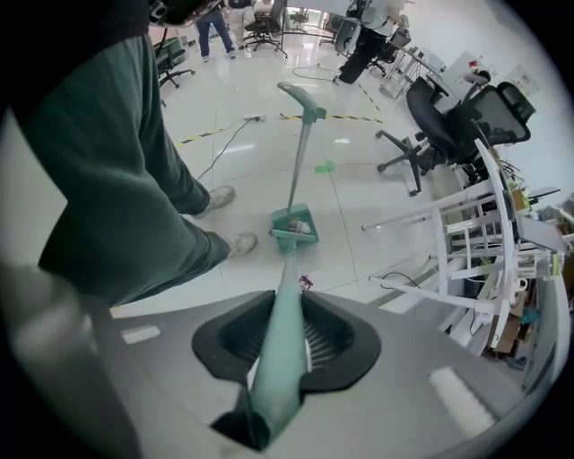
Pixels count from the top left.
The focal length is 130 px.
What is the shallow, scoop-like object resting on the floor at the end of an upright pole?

It is a dustpan.

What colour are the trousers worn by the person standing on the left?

The trousers are dark green.

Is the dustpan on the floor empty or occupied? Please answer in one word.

Occupied

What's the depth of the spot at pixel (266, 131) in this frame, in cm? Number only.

94

